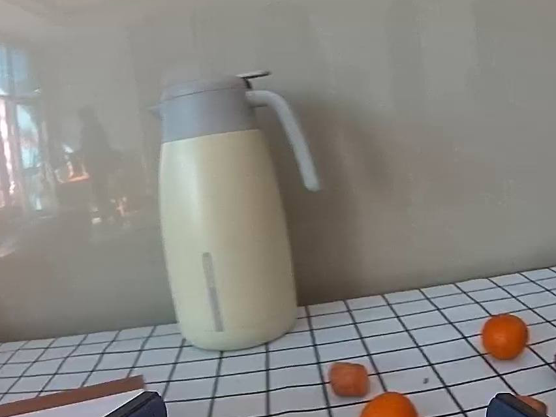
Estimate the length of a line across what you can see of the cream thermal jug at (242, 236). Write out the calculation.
Actual size ~ 27.4 cm
Endpoints: (228, 76), (253, 345)
Size in pixels = sqrt((253 - 228)**2 + (345 - 76)**2) = 270 px
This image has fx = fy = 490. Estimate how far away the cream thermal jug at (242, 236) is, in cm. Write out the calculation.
Depth = focal length * actual size / size in pixels = 490 * 27.4 / 270 = 49.7 cm
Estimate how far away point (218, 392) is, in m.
0.418
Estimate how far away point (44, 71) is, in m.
0.535
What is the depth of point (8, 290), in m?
0.601
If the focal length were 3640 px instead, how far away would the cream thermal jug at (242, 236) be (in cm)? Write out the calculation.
Depth = focal length * actual size / size in pixels = 3640 * 27.4 / 270 = 369.4 cm
